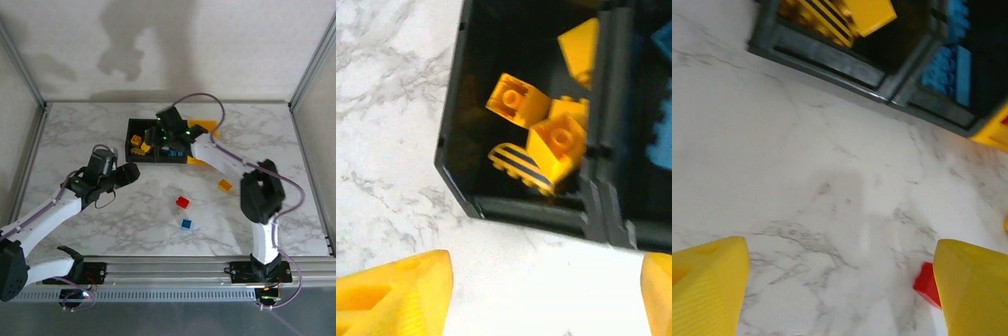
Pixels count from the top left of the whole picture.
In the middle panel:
Q1. How far do the fingertips need to slide left or right to match up with the black bins @ [609, 220]? Use a full sentence.
A1. Compared with the fingertips, the black bins @ [609, 220] sits off to the side by 3.7 cm right.

Q2. Along the line the hand is pointing, how far ahead of the fingertips does the black bins @ [609, 220] lie? Use a full sentence.
A2. The approach depth from the fingertips to the black bins @ [609, 220] is about 8.4 cm.

